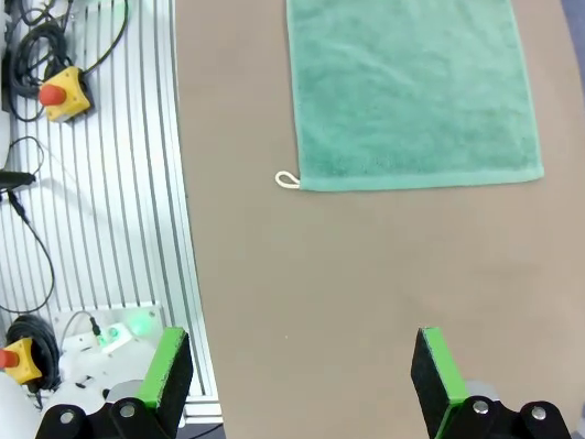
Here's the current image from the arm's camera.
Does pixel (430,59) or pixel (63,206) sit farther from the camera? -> pixel (63,206)
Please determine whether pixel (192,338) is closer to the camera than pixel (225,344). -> nope
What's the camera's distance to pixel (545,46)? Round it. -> roughly 48 centimeters
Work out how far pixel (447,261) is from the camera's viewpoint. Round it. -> roughly 50 centimeters
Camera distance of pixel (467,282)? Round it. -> roughly 50 centimeters
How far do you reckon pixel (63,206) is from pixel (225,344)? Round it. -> roughly 42 centimeters
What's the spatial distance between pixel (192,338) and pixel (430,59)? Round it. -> roughly 58 centimeters
